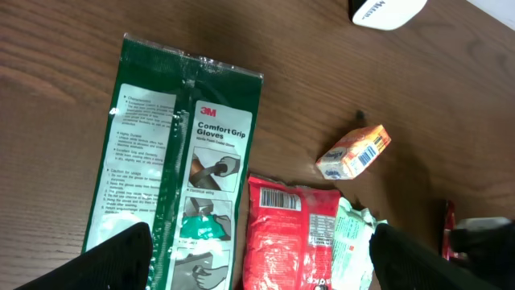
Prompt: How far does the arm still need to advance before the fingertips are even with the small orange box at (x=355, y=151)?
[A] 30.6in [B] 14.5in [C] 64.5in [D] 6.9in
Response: D

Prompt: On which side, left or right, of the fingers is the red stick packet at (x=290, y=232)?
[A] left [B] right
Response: B

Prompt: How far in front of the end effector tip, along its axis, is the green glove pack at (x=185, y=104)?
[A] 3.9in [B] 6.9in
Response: B

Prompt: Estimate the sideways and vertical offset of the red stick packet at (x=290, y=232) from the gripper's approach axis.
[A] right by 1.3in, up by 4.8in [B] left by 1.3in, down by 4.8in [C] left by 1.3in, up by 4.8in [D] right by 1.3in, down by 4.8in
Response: D

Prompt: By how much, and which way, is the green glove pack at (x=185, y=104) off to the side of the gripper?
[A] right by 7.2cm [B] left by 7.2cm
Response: B

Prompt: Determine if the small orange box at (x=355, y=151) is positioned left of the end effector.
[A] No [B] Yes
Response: A

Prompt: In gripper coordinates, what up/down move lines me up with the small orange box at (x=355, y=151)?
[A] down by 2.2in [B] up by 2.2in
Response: A

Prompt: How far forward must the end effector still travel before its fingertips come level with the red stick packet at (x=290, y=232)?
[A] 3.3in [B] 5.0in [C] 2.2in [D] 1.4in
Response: B

